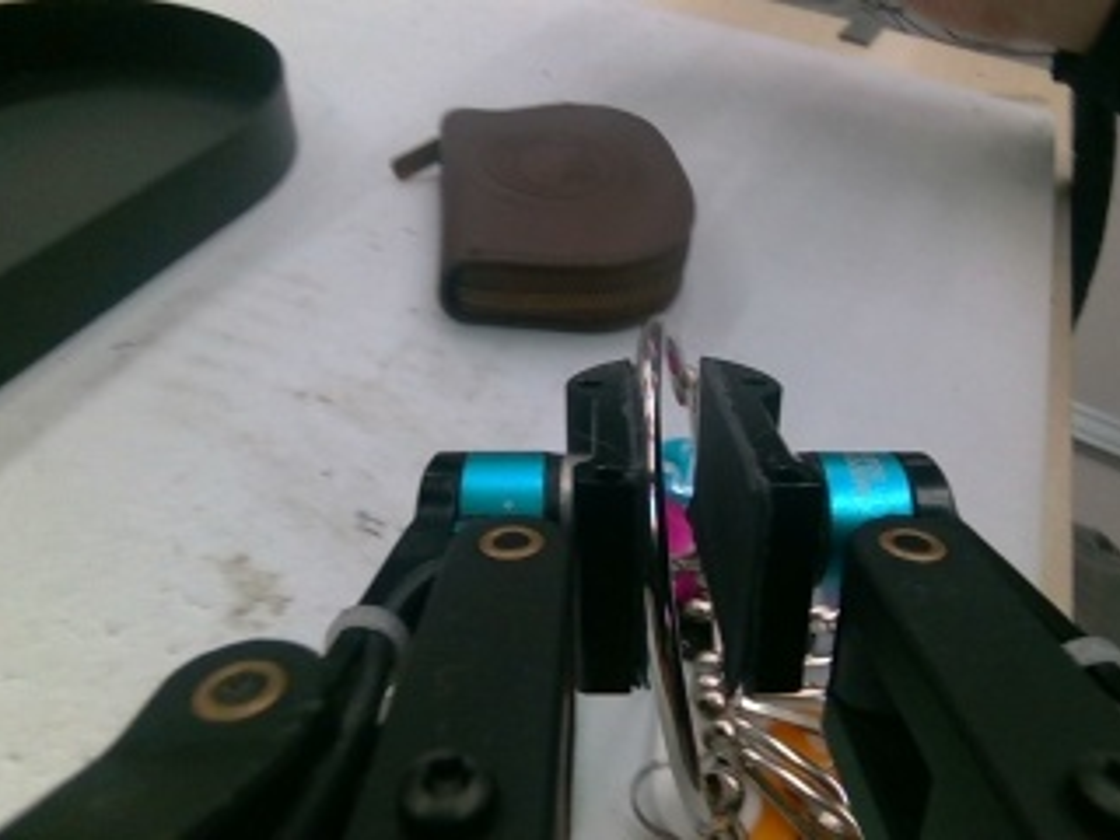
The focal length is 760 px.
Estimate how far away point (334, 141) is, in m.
0.315
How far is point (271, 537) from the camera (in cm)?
18.7
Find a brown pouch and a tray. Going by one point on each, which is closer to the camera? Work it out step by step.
Brown pouch: pixel (568, 208), depth ≈ 24.7 cm
Tray: pixel (75, 127), depth ≈ 30.7 cm
Depths: 24.7 < 30.7
Answer: brown pouch
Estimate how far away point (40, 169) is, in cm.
28.5
